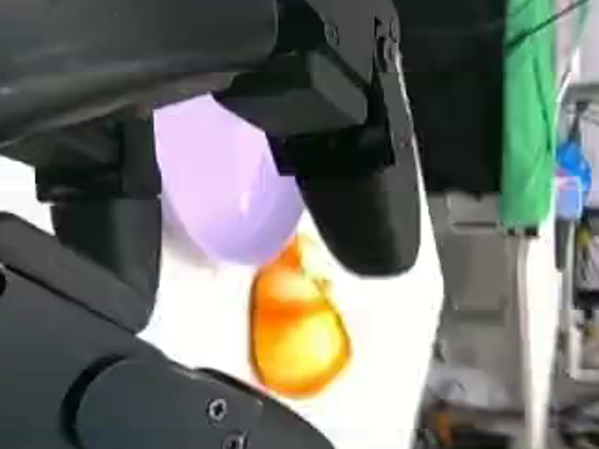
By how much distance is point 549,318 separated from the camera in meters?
1.499

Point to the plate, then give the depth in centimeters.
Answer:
(221, 175), 40.7 centimeters

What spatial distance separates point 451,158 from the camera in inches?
42.27

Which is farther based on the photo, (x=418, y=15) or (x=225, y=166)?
(x=418, y=15)

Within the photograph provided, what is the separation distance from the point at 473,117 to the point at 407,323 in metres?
0.394

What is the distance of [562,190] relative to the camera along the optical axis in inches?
57.34

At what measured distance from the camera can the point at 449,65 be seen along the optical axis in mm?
993

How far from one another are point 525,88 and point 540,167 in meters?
0.134

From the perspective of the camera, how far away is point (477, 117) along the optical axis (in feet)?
3.381

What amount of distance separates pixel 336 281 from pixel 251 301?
0.481 feet

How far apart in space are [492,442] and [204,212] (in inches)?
94.61

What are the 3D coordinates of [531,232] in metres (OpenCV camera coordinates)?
(0.356, 0.014, 1.129)

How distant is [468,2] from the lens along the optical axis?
92.7 cm

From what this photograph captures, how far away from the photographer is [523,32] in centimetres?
95.4

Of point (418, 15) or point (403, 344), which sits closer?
point (403, 344)

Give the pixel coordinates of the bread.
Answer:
(299,325)

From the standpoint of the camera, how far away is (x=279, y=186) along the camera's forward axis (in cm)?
44.9

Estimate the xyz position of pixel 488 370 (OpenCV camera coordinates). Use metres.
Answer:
(0.671, 0.520, 2.585)

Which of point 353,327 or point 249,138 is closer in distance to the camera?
point 249,138
